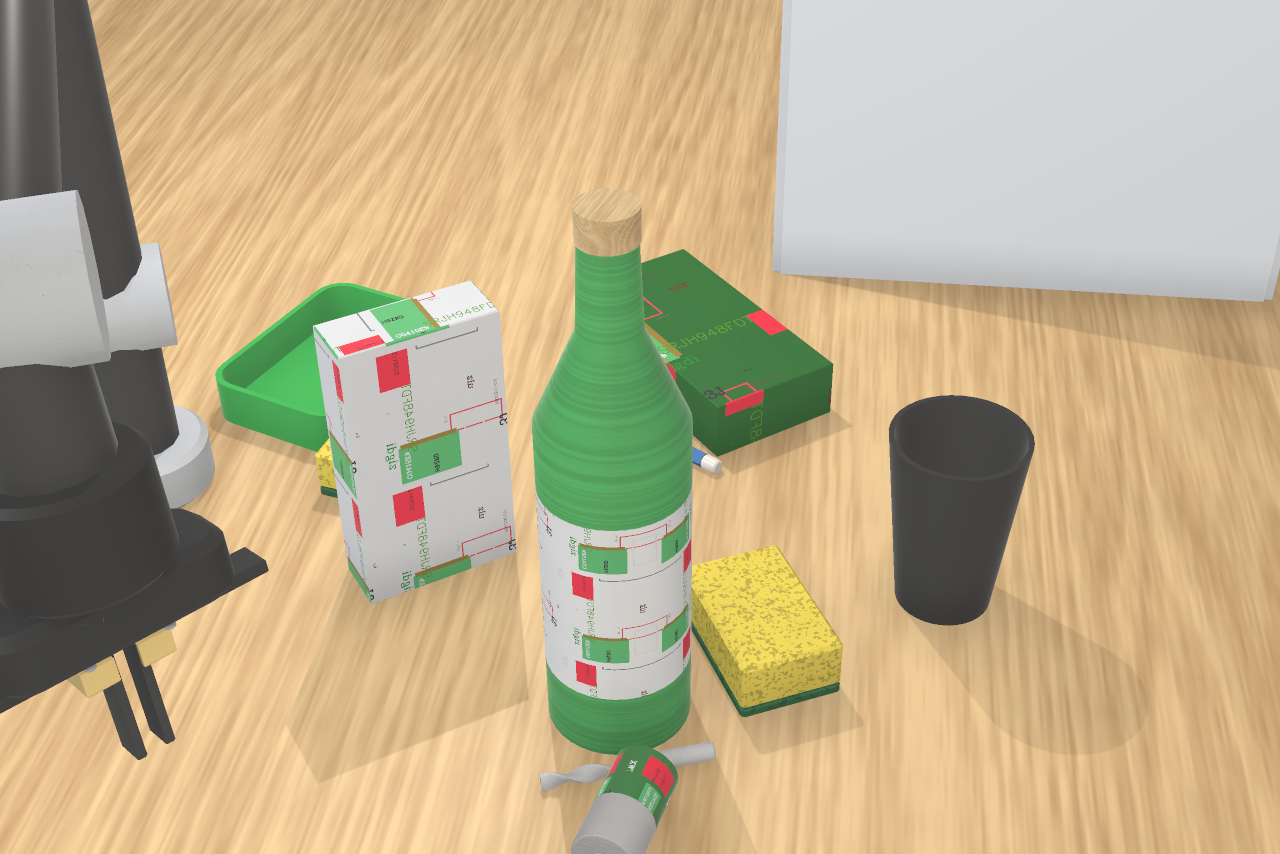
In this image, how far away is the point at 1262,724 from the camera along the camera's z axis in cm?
89.9

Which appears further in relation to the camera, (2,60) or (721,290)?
(721,290)

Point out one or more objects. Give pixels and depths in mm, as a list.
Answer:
- sponge (763, 631): 909 mm

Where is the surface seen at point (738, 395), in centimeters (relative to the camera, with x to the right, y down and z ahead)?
(6.2, -2.0, 107.7)

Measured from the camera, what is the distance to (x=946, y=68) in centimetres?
116.1

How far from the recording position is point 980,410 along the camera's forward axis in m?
0.947

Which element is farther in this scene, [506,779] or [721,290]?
[721,290]

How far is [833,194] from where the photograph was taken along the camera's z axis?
122.8 cm

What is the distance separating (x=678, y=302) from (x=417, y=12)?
25.72 inches

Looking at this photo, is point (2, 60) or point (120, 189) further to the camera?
point (120, 189)

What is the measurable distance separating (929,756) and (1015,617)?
0.122m

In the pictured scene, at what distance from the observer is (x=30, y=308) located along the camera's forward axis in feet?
1.877

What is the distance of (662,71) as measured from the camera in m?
1.563

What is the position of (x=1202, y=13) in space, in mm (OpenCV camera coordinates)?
(366, -269, 1116)

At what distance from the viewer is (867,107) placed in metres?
1.185

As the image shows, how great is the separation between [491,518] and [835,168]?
1.297 feet

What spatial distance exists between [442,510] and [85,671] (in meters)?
0.344

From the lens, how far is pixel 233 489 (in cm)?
107.0
